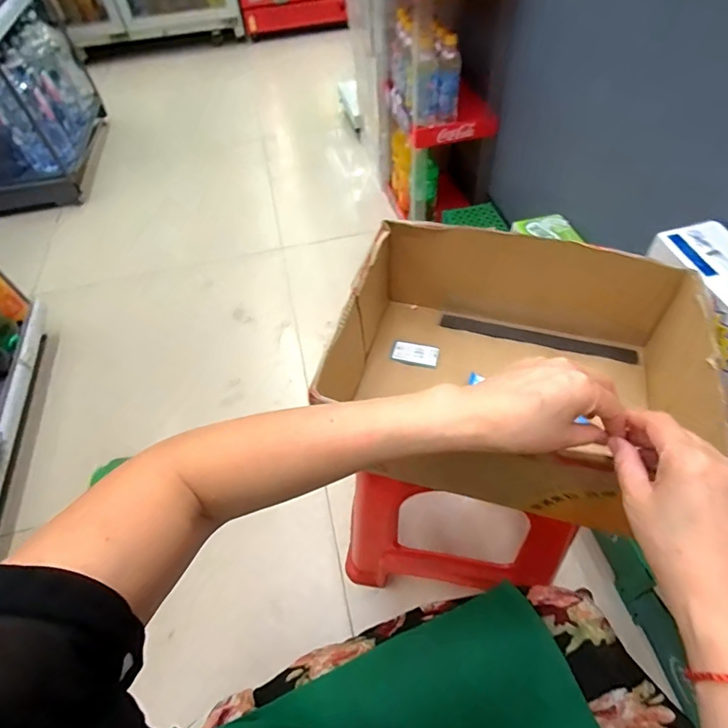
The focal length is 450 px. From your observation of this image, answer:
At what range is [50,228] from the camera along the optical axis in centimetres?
172.7

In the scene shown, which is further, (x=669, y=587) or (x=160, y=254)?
(x=160, y=254)

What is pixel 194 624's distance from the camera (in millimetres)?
877

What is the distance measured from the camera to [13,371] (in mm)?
1126

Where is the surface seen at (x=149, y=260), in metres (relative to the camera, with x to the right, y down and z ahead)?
(-0.843, -0.407, 1.824)

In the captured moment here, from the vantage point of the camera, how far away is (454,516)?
1107 mm

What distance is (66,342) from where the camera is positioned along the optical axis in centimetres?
136.7

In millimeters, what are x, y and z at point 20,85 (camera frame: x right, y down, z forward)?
(-1170, -950, 1605)

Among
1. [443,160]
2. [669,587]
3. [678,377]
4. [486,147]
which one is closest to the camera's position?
[669,587]

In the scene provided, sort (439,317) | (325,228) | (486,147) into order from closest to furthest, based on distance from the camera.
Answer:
(439,317)
(486,147)
(325,228)

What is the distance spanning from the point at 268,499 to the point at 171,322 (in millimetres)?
1294

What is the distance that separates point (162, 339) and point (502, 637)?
131.8 cm

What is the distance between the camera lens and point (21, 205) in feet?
5.827

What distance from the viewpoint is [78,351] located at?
4.490 feet

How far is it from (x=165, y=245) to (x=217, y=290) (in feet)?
1.669

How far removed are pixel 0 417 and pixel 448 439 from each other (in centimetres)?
115.6

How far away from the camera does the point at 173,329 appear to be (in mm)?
1469

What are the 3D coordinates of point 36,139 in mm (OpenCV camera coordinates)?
(-1160, -795, 1664)

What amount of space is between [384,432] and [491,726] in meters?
0.322

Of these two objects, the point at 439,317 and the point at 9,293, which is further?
the point at 9,293

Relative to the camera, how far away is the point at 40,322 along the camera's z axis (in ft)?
4.250

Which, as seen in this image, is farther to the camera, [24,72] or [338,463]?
[24,72]

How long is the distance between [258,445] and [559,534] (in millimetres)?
531
